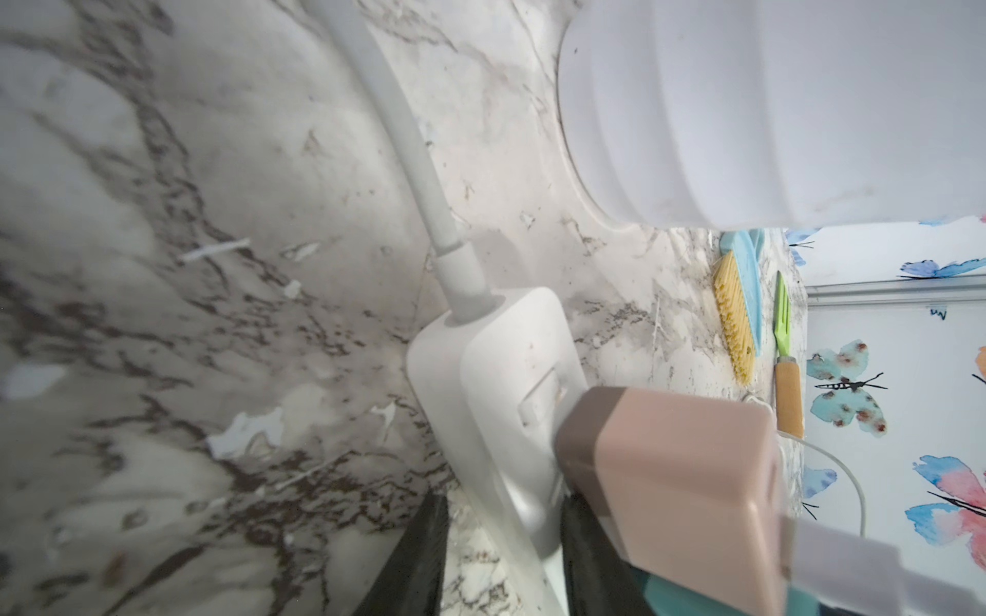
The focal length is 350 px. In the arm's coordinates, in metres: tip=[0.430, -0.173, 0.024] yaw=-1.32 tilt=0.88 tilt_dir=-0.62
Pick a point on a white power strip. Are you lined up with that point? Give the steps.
White power strip: at (507, 383)
Where the gripper would land, going straight down: (498, 508)
Gap right in the image ≈ -0.013 m (measured in the arm's xy plane; from this camera angle, the point appears right of the landing spot)
Gap up in the image ≈ 0.035 m
Image right, in the arm's axes = (cos(yaw), sin(yaw)) = (cos(-1.32), sin(-1.32)) = (0.248, -0.969)
Image up, in the arm's axes = (-sin(yaw), cos(yaw)) = (0.969, 0.248)
Move = gap right × image right + gap up × image up = -0.013 × (0.248, -0.969) + 0.035 × (0.969, 0.248) = (0.031, 0.021) m
Goal = tip + move = (0.430, -0.173) + (0.031, 0.021) = (0.461, -0.152) m
Length of the move = √(0.031² + 0.021²) = 0.037 m
Lined up (within 0.02 m)? 0.037 ≥ 0.02, so no
